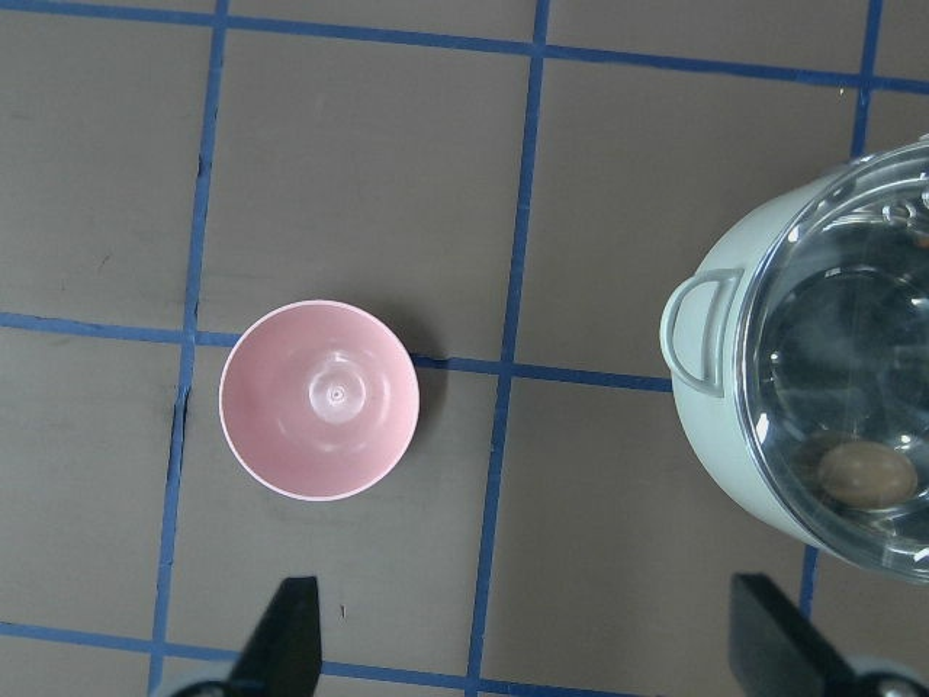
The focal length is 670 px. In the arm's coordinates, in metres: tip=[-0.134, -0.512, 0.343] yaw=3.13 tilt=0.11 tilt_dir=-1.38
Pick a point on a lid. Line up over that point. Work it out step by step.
Lid: pixel (833, 323)
Going straight down, the gripper lands at: (496, 429)
Offset right in the picture ~ 0.229 m
Offset up in the picture ~ 0.076 m
Picture right, in the arm's axes = (cos(yaw), sin(yaw)) = (cos(3.13), sin(3.13)) = (-1.000, 0.012)
Picture up, in the arm's axes = (-sin(yaw), cos(yaw)) = (-0.012, -1.000)
Move = offset right * picture right + offset up * picture up = 0.229 * (-1.000, 0.012) + 0.076 * (-0.012, -1.000) = (-0.230, -0.073) m
Target = tip + move = (-0.134, -0.512) + (-0.230, -0.073) = (-0.364, -0.585) m
Distance to move = sqrt((-0.230)**2 + (-0.073)**2) = 0.241 m
Lined up to begin with (within 0.02 m)? 0.241 >= 0.02, so no
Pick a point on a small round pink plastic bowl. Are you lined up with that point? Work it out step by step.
Small round pink plastic bowl: pixel (317, 385)
Going straight down, the gripper lands at: (496, 429)
Offset right in the picture ~ -0.132 m
Offset up in the picture ~ 0.034 m
Picture right, in the arm's axes = (cos(yaw), sin(yaw)) = (cos(3.13), sin(3.13)) = (-1.000, 0.012)
Picture up, in the arm's axes = (-sin(yaw), cos(yaw)) = (-0.012, -1.000)
Move = offset right * picture right + offset up * picture up = -0.132 * (-1.000, 0.012) + 0.034 * (-0.012, -1.000) = (0.132, -0.036) m
Target = tip + move = (-0.134, -0.512) + (0.132, -0.036) = (-0.002, -0.548) m
Distance to move = sqrt(0.132**2 + (-0.036)**2) = 0.137 m
Lined up (within 0.02 m)? 0.137 >= 0.02, so no
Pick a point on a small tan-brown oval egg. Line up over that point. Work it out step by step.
Small tan-brown oval egg: pixel (862, 472)
Going straight down, the gripper lands at: (496, 429)
Offset right in the picture ~ 0.237 m
Offset up in the picture ~ -0.023 m
Picture right, in the arm's axes = (cos(yaw), sin(yaw)) = (cos(3.13), sin(3.13)) = (-1.000, 0.012)
Picture up, in the arm's axes = (-sin(yaw), cos(yaw)) = (-0.012, -1.000)
Move = offset right * picture right + offset up * picture up = 0.237 * (-1.000, 0.012) + (-0.023) * (-0.012, -1.000) = (-0.237, 0.026) m
Target = tip + move = (-0.134, -0.512) + (-0.237, 0.026) = (-0.371, -0.486) m
Distance to move = sqrt((-0.237)**2 + 0.026**2) = 0.238 m
Lined up to begin with (within 0.02 m)? 0.238 >= 0.02, so no
